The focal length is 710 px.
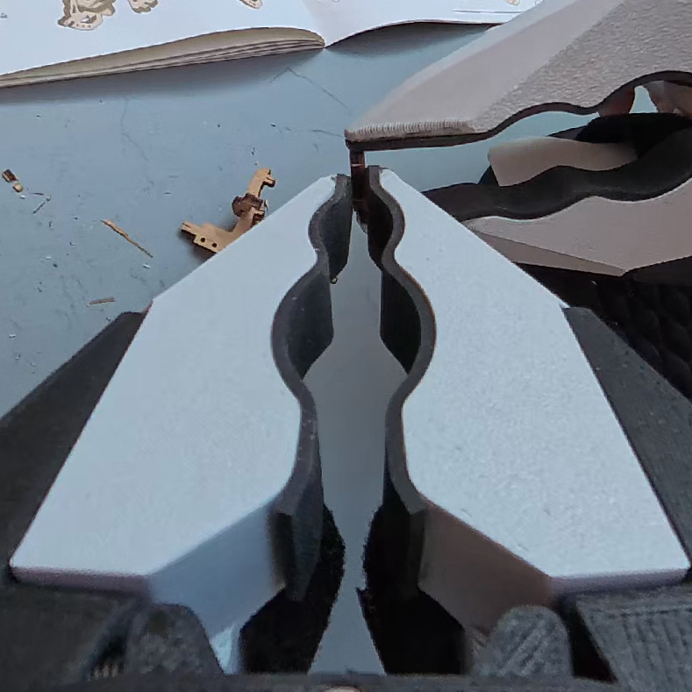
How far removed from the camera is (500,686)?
57 mm

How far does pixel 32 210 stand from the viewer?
205 millimetres

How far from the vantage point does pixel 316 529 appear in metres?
0.082

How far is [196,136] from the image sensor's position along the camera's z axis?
235 millimetres

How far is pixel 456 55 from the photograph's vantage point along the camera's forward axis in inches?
5.43
